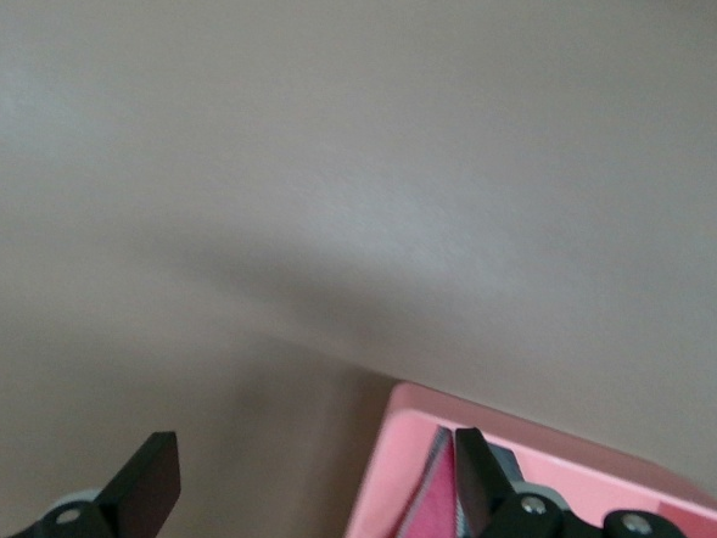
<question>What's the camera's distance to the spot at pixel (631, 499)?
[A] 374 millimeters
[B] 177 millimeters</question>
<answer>A</answer>
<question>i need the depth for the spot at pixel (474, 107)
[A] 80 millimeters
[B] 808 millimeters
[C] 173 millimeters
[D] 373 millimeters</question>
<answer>D</answer>
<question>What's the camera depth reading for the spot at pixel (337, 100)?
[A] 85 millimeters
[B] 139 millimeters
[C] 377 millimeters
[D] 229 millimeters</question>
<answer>C</answer>
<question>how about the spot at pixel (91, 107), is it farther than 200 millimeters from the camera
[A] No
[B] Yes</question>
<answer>B</answer>
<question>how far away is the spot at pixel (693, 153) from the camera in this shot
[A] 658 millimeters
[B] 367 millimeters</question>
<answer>B</answer>
